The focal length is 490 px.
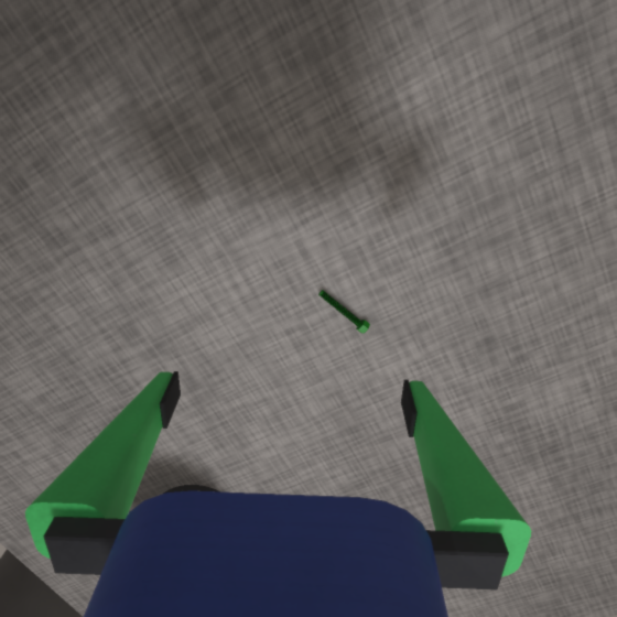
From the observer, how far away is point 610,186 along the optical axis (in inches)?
9.01

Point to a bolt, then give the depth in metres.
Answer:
(345, 312), 0.256 metres

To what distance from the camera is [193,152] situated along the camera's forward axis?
0.227m

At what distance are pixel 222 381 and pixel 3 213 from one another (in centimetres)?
13.9

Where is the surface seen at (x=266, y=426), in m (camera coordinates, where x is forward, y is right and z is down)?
(0.296, -0.025, 0.071)

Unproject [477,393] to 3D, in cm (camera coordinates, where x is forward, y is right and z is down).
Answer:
(28.1, 9.6, 4.9)

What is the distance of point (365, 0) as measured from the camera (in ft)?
0.654

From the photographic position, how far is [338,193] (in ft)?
0.766

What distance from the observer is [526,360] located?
27.1 centimetres

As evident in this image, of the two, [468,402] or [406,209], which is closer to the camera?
[406,209]

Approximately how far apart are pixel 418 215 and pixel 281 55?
0.093 metres

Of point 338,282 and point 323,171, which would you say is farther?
point 338,282

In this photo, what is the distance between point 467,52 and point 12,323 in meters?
0.262

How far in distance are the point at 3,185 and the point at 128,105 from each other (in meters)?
0.075

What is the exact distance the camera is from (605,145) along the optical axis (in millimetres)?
221

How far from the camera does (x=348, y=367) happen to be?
0.276 meters

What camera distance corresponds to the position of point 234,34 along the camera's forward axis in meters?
0.206

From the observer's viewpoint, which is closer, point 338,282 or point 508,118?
point 508,118
